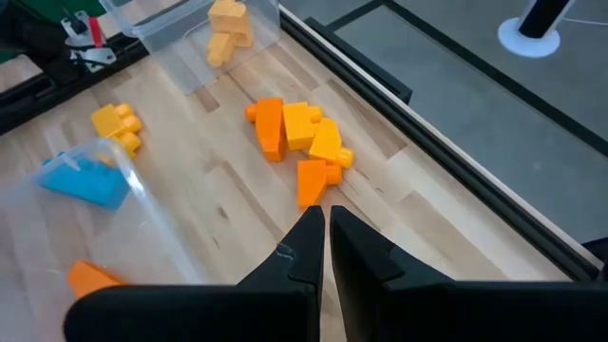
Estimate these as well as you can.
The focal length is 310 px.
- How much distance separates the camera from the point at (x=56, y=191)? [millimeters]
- 445 millimeters or so.
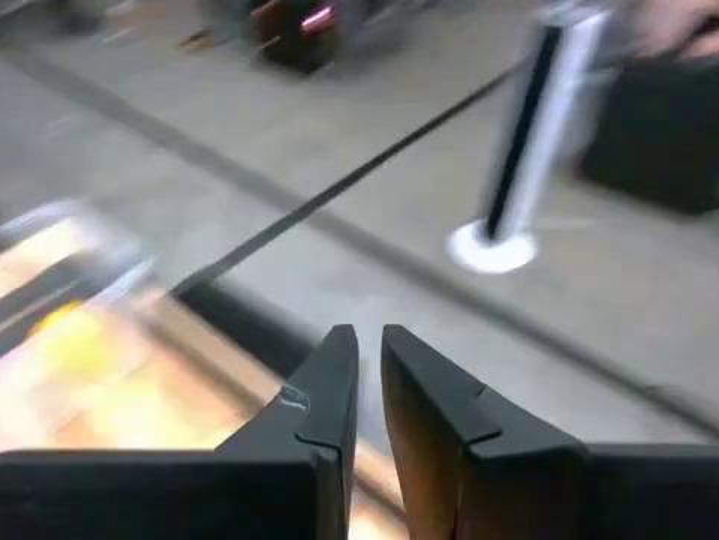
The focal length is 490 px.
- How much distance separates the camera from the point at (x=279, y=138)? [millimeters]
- 2657 millimeters or so.
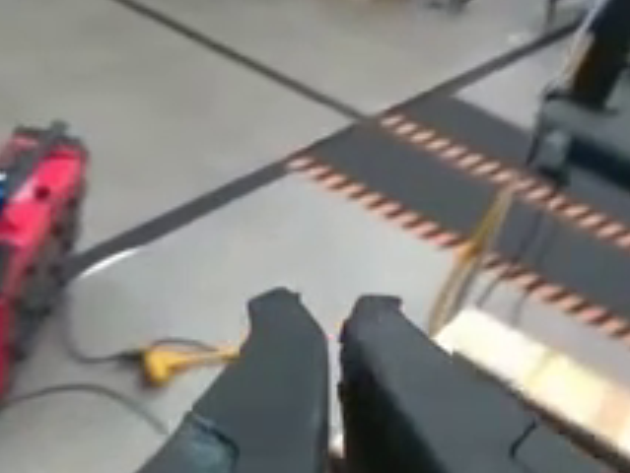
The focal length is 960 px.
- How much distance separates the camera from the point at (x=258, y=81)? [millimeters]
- 3471 millimeters or so.
